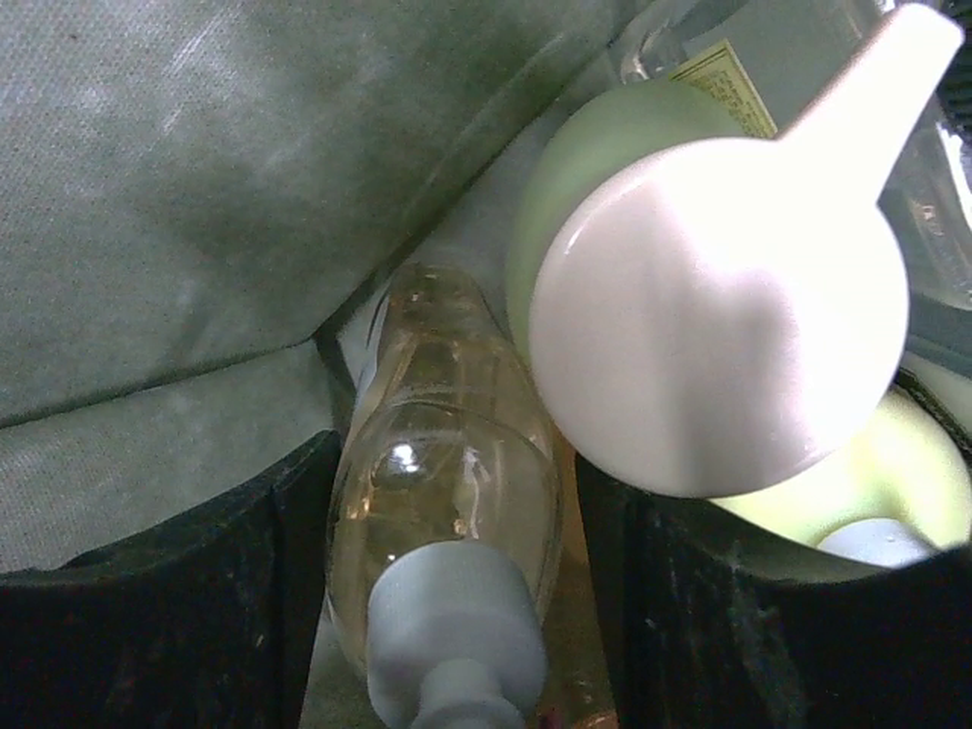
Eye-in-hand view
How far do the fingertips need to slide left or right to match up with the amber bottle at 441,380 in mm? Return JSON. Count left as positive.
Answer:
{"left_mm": 4}
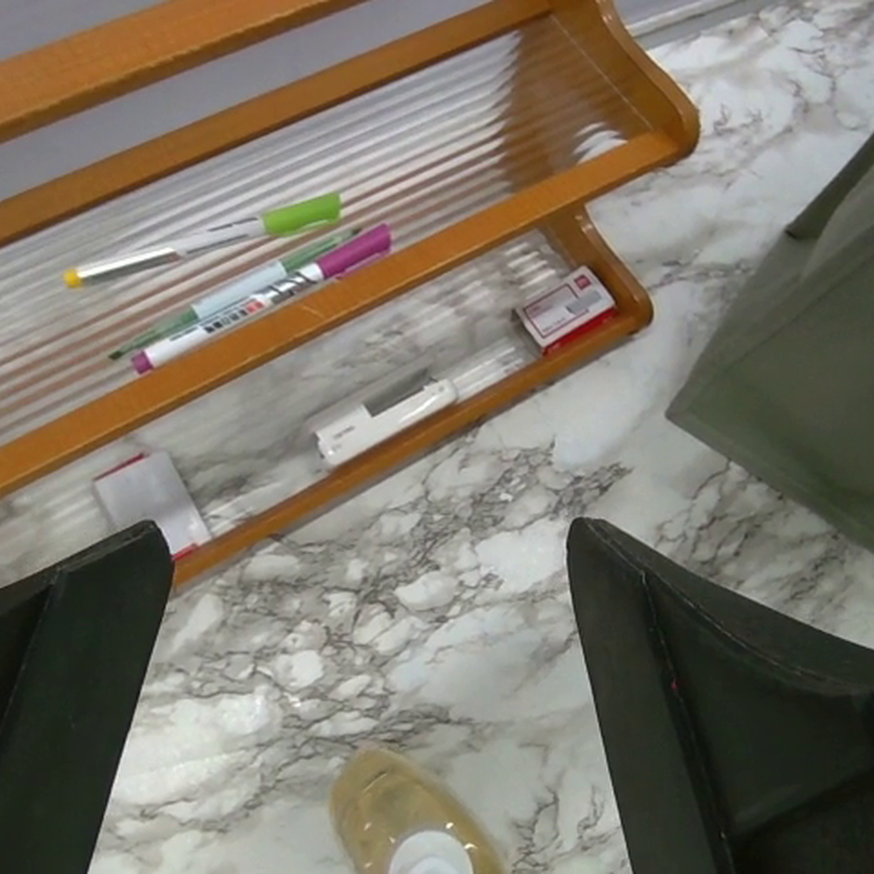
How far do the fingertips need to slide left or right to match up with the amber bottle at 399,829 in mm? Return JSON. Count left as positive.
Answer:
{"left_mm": -6}
